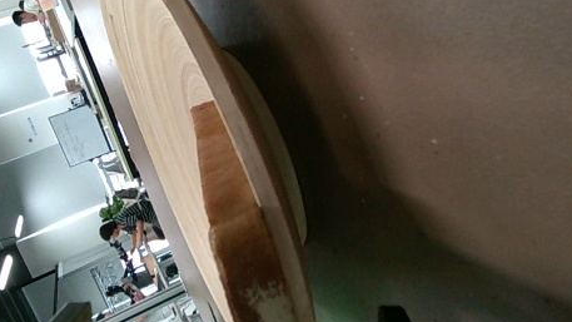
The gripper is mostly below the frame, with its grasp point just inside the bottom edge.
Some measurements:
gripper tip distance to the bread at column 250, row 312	2 cm.
